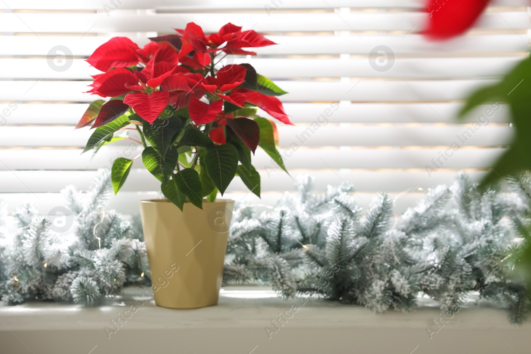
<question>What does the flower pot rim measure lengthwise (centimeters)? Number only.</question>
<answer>15.1</answer>
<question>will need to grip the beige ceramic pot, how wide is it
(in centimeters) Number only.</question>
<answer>15.9</answer>
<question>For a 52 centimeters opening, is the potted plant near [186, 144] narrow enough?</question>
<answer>yep</answer>
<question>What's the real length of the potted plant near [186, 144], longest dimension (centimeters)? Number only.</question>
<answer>41.1</answer>
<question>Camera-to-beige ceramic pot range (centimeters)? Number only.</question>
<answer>93.5</answer>
